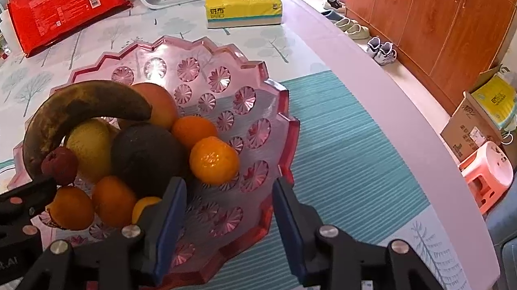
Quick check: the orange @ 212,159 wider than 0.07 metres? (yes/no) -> no
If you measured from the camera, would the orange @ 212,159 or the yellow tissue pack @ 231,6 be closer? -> The nearer one is the orange.
